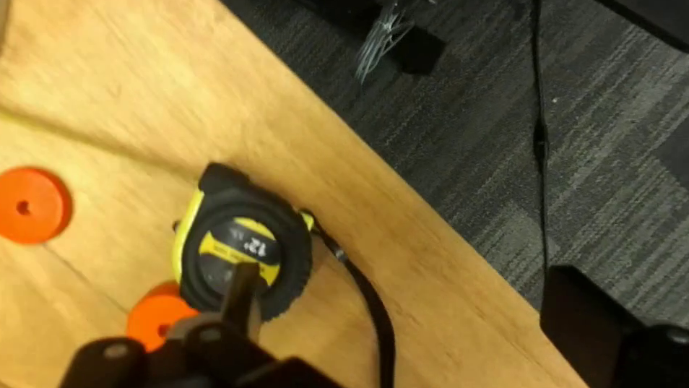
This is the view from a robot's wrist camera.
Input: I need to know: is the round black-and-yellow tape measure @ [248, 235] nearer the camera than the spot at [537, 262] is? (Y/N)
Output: Y
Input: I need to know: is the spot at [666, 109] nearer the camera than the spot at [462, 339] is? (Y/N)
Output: N
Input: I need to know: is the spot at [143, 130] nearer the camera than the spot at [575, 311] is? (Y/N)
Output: N
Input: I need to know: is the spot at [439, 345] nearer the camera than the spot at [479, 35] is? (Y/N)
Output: Y
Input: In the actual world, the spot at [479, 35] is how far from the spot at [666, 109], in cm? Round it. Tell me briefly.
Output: Estimated: 47 cm.
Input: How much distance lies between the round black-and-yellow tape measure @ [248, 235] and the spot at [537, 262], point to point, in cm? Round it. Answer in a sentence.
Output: My estimate is 118 cm.
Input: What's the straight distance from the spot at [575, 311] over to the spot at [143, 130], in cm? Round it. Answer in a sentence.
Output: It comes to 20 cm.
